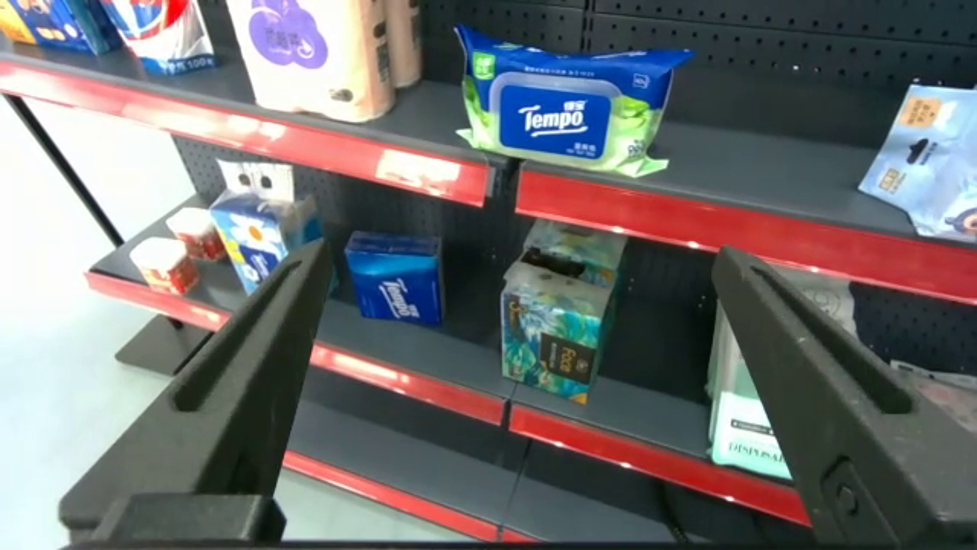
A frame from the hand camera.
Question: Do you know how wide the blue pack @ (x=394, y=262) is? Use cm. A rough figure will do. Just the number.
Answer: 14

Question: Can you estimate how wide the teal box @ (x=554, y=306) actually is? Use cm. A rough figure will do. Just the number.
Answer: 14

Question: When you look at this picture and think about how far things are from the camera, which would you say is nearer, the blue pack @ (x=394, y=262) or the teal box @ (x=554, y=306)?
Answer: teal box

